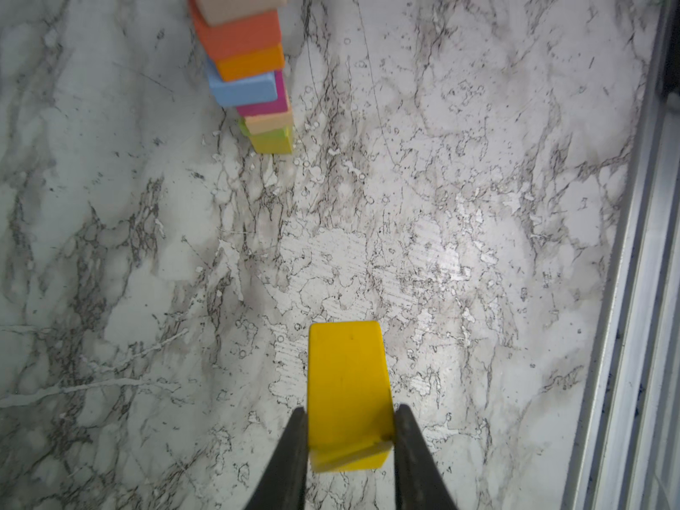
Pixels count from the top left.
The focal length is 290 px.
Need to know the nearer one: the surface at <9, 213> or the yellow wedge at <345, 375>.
Going with the yellow wedge at <345, 375>.
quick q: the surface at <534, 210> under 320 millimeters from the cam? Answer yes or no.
Yes.
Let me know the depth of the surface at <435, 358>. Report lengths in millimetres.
Close to 231 millimeters.
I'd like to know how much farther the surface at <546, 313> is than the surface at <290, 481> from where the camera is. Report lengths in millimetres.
About 177 millimeters.
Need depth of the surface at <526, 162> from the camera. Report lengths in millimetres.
250 millimeters, roughly.
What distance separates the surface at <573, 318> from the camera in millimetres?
About 241 millimeters from the camera.
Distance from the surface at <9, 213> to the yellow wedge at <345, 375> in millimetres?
Around 289 millimeters, point to point.
